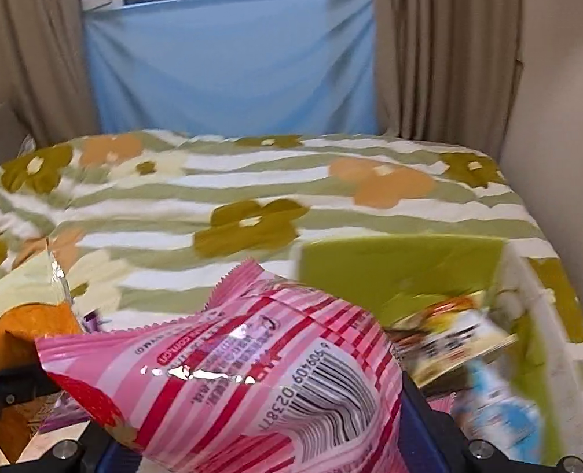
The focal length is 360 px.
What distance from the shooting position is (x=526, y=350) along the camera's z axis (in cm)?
30.1

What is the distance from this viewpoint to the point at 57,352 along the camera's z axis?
6.9 centimetres

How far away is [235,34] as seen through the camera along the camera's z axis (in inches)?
50.96

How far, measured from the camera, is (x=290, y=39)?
1.302 m

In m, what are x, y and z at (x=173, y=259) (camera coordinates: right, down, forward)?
(-0.283, 0.052, 0.820)

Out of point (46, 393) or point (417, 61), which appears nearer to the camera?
point (46, 393)

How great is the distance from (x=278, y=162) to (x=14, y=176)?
96.4 centimetres

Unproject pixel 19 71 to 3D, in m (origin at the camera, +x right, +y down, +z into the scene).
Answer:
(-1.159, -0.786, 1.093)

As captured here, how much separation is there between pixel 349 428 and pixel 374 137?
1.347 m

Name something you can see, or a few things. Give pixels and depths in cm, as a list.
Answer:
- pink striped plastic bag (269, 399): 6.9 cm

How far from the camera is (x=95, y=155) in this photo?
115.7cm

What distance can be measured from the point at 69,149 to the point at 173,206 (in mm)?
587

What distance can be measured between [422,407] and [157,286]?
0.755 metres

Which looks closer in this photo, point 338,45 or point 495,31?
point 495,31

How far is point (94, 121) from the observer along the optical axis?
1404 mm

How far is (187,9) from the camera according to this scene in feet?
3.992

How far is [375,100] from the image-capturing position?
136.3cm

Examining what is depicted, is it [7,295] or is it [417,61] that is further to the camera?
[417,61]
